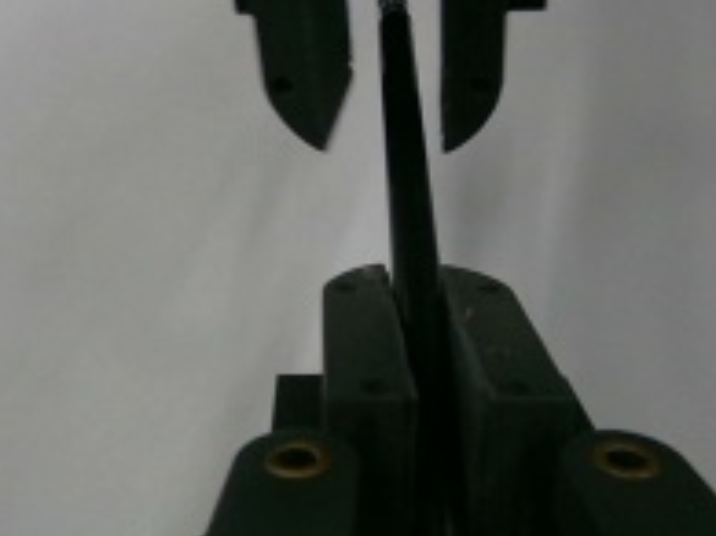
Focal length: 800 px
1. What's the additional depth of the surface at column 515, row 134 compared with the surface at column 710, row 368? Use millimeters.
49 millimetres
2. Ranking the surface at column 38, row 339 and the surface at column 123, row 119 by distance from the camera, which comes out farther?
the surface at column 123, row 119
3. What's the range from the camera to the surface at column 559, row 16? Use millimeters.
238 millimetres
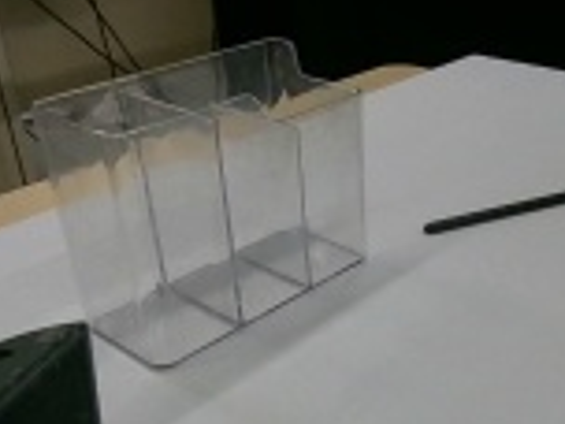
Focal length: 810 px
4. Ranking the surface at column 20, row 139 and the surface at column 154, row 329 by distance from the camera, which comes out farther?
the surface at column 20, row 139
5. What's the range from the camera to the surface at column 210, row 336? Use millimeters.
342 millimetres
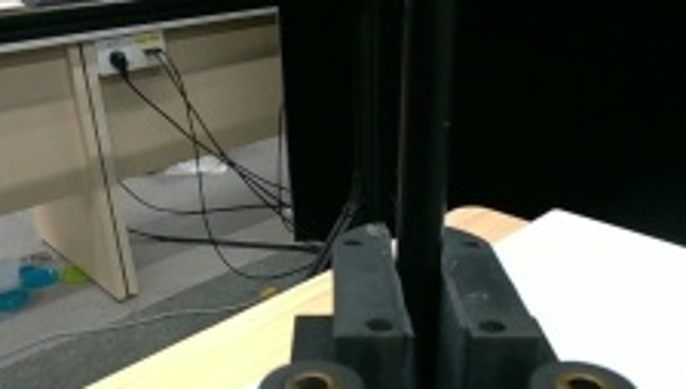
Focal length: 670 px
6. Ranking the surface at column 267, row 350 and the surface at column 163, row 139 by distance from the camera, which comes out farther?
the surface at column 163, row 139
7. What's the range from the camera to the surface at column 133, row 341? Use millimeters.
1605 millimetres
